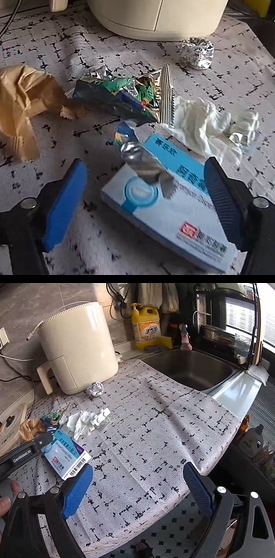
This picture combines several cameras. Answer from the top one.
Of the bent blister strip near [144, 166] and the white tissue near [196, 124], the camera is closer to the bent blister strip.
From the viewpoint of this photo, the shiny snack wrapper near [116, 93] is 15 centimetres away.
Along the camera's viewing axis, the crumpled brown paper near [15, 103] is 14 centimetres out.
The foil ball near [196, 52] is at a depth of 23 centimetres.
The Euclidean distance from the blue medicine box near [169, 218] to the surface at [250, 202] measures 7 centimetres.
